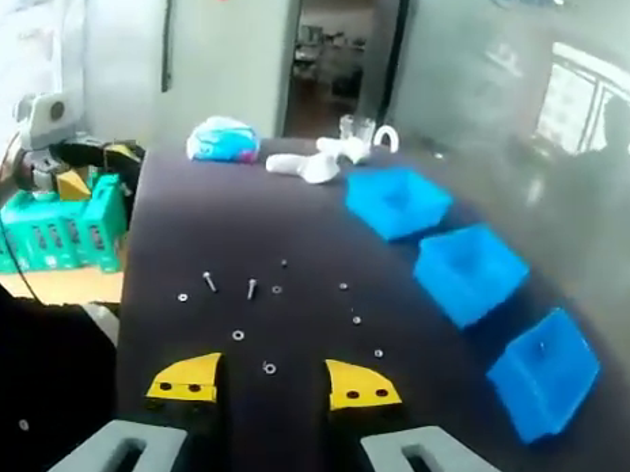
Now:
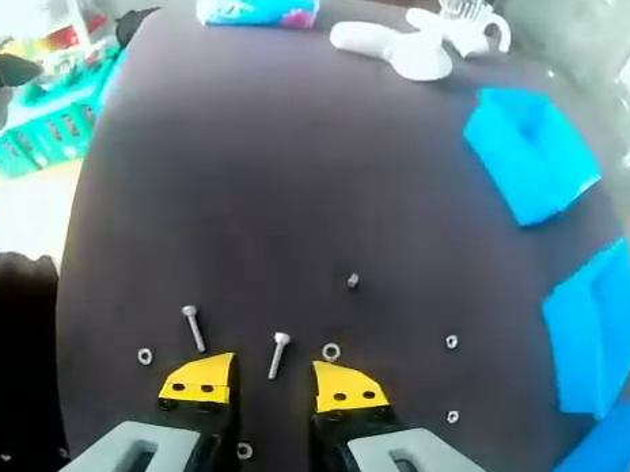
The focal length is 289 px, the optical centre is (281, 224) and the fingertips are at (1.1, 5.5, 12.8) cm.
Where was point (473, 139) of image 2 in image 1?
[350, 205]
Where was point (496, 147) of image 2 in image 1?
[363, 204]
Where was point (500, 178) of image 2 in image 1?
[370, 220]
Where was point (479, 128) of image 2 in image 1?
[352, 197]
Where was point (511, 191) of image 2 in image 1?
[378, 225]
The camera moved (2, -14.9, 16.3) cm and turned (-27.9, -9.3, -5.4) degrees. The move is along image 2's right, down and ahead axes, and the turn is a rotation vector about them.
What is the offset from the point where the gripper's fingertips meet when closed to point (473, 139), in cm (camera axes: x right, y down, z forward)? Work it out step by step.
Same point in image 1: (350, 205)
Lens distortion: too large to triangulate
Depth by eye ≈ 21.4 cm
Right of the camera ≈ 17.6 cm
Down from the camera ≈ -7.9 cm
From the fingertips = (right, down, depth) − fingertips = (17.6, -7.9, 21.4) − (1.1, 5.5, 12.8) = (16.5, -13.4, 8.6) cm
Between the fingers? no
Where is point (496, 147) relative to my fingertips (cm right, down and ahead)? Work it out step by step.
Same point in image 1: (363, 204)
Lens distortion: too large to triangulate
Depth by eye ≈ 19.3 cm
Right of the camera ≈ 18.7 cm
Down from the camera ≈ -6.8 cm
From the fingertips = (right, down, depth) − fingertips = (18.7, -6.8, 19.3) − (1.1, 5.5, 12.8) = (17.6, -12.3, 6.5) cm
Between the fingers? no
